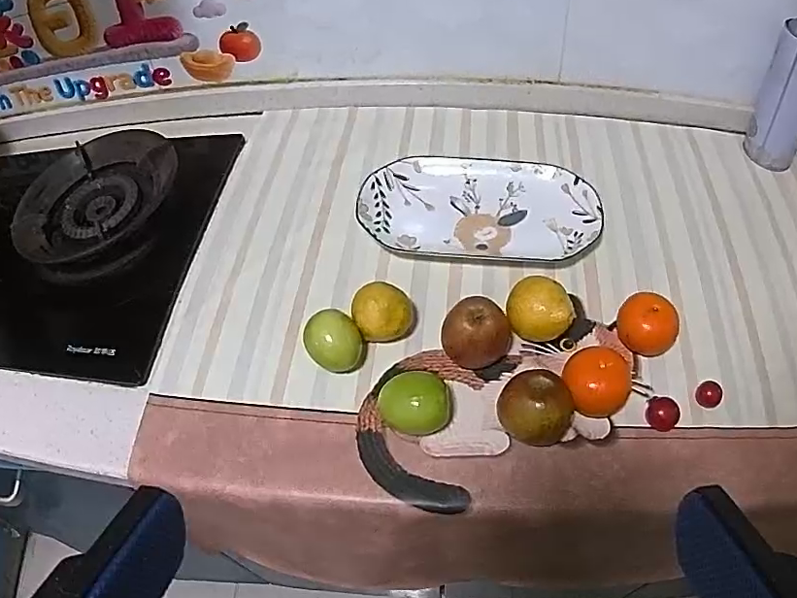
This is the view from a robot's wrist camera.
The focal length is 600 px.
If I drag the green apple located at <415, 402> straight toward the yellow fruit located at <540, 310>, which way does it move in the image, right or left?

Right.

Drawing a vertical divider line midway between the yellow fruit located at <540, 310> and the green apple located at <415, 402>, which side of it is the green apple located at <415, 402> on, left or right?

Left.

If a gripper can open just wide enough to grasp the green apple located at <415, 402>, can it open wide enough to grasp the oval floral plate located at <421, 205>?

No.

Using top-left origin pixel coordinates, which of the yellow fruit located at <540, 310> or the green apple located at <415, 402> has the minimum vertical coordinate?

The yellow fruit.

